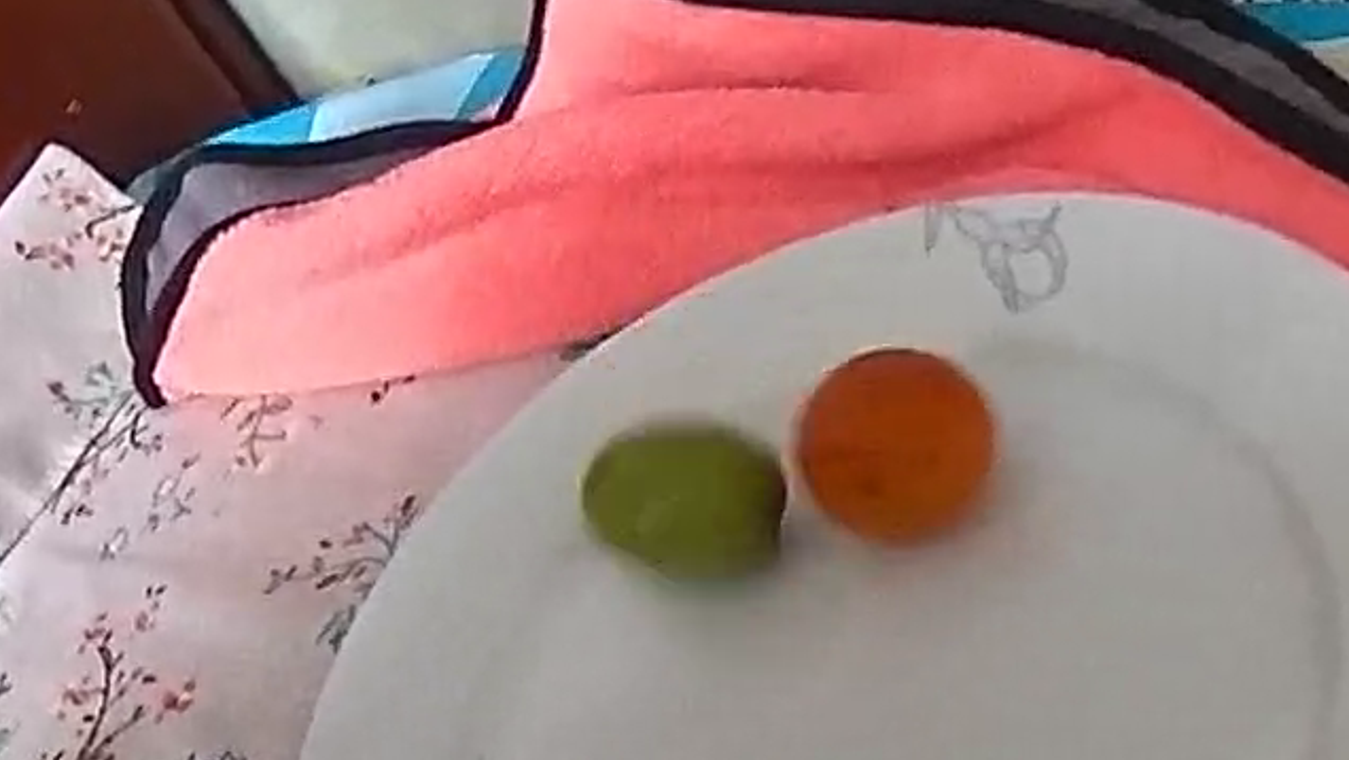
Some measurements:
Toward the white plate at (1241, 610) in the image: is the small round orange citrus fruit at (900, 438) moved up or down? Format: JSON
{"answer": "down"}
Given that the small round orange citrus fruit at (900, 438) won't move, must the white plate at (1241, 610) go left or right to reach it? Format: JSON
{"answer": "left"}
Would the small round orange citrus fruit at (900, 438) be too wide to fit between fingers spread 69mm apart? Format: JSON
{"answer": false}
